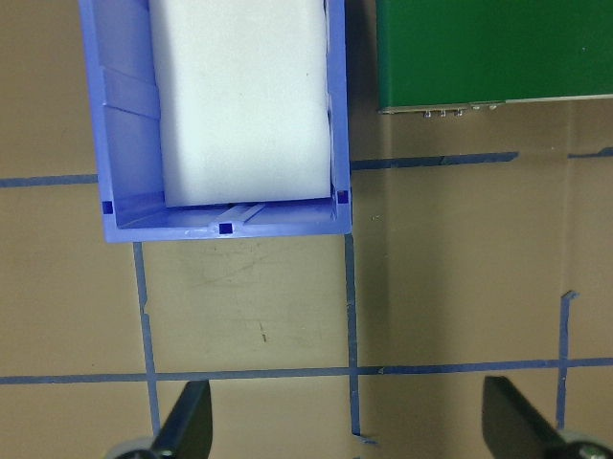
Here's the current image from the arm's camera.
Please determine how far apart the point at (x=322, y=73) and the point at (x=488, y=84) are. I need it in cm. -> 15.2
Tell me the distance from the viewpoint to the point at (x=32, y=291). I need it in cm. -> 51.3
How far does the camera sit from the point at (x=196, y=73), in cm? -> 43.5
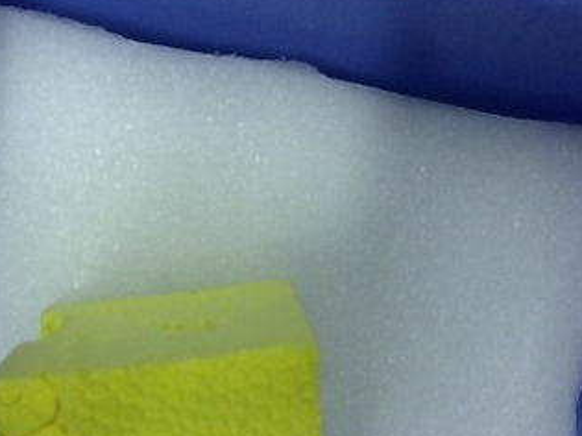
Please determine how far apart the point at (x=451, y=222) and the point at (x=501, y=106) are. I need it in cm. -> 3.4
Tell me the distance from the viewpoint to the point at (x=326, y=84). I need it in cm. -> 21.5
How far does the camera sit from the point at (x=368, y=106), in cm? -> 21.6
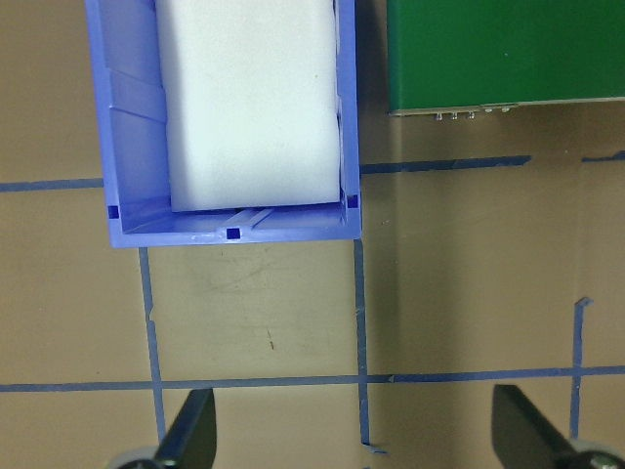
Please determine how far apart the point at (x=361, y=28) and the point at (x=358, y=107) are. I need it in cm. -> 7.6
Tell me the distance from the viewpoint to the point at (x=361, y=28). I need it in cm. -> 44.7
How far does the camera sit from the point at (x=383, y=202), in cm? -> 47.5
